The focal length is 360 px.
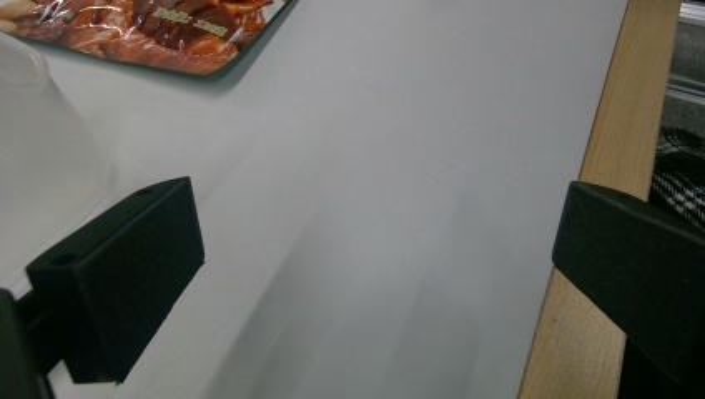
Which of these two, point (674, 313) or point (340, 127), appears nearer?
point (674, 313)

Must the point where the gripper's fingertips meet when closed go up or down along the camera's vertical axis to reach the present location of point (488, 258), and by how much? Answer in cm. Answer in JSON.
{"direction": "down", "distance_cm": 1.9}

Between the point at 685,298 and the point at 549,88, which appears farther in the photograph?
the point at 549,88

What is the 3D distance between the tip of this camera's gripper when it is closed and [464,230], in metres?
0.041

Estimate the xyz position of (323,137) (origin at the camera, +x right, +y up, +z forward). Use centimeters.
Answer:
(-1.3, 2.8, 16.1)

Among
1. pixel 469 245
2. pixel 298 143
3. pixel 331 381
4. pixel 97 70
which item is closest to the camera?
pixel 331 381

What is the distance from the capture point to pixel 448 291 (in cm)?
12.3

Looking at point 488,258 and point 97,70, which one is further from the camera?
point 97,70

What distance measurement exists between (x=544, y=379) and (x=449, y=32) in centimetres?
17.1

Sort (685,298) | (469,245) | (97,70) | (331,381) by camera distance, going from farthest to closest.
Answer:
(97,70)
(469,245)
(331,381)
(685,298)

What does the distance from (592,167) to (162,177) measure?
0.592 ft

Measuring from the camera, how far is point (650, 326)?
6.7 centimetres

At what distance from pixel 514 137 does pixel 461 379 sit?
4.03 inches

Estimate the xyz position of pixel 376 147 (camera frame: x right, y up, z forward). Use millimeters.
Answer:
(10, 23, 157)

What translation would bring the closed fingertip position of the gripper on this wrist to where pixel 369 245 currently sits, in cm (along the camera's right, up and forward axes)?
(-0.4, -1.5, 2.2)

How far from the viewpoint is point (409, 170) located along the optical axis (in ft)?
0.492

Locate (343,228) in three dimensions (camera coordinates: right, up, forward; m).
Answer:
(-0.004, -0.011, 0.137)

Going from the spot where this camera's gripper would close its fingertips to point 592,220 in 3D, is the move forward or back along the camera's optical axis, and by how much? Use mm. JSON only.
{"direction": "back", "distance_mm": 35}

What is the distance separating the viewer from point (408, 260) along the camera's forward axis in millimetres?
129

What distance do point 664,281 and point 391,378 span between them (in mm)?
75

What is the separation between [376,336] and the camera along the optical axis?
0.116 meters

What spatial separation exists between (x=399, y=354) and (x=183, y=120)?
0.140 metres

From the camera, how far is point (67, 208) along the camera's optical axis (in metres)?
0.141

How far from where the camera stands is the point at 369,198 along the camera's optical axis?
14.3cm

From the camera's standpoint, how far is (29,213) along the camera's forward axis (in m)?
0.134

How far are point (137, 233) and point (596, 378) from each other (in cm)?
12.9

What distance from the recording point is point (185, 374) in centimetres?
11.2
